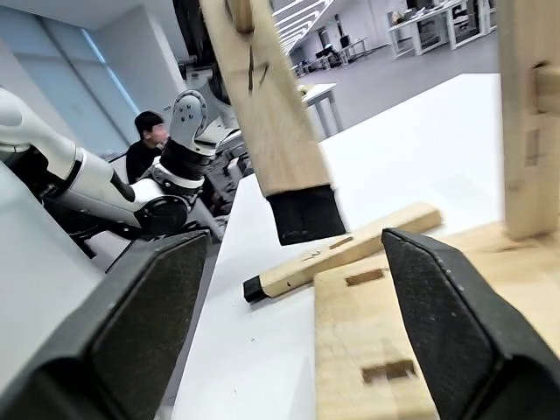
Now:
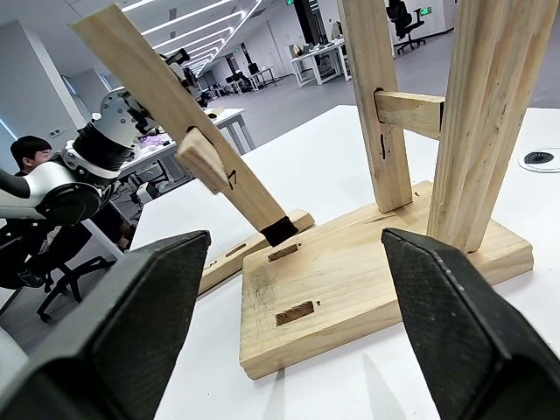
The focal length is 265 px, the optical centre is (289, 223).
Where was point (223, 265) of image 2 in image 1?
[330, 257]
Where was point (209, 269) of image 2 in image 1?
[313, 260]
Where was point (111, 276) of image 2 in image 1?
on the gripper
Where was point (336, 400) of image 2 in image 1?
out of view
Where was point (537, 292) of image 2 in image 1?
out of view
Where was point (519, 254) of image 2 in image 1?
out of view
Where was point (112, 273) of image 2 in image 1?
on the gripper
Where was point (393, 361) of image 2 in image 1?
out of view
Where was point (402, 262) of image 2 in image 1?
on the gripper
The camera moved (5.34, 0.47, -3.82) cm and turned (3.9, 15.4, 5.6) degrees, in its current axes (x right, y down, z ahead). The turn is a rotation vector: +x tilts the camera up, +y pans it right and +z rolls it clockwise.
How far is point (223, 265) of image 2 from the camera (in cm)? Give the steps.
Same point in image 1: (330, 257)
Lens distortion: small
Corrected for the turn = (330, 257) rotated by (-3.9, -15.4, -5.6) degrees = (262, 275)
Parallax in x = 262 − 223 = 39 px
Pixels from centre = 262 − 289 = -27 px
Depth = (focal length × move right − pixels from centre × move ahead) ÷ parallax = (265 × 5.34 − (-27) × (-3.82)) ÷ 39 = (1415.1 − 103.14) ÷ 39 = 1311.96 ÷ 39 = 33.6 cm
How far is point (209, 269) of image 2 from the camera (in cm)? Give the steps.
Same point in image 1: (313, 260)
Lens distortion: small
Corrected for the turn = (313, 260) rotated by (-3.9, -15.4, -5.6) degrees = (246, 280)
Parallax in x = 246 − 209 = 37 px
Pixels from centre = 246 − 289 = -43 px
Depth = (focal length × move right − pixels from centre × move ahead) ÷ parallax = (265 × 5.34 − (-43) × (-3.82)) ÷ 37 = (1415.1 − 164.26) ÷ 37 = 1250.84 ÷ 37 = 33.8 cm
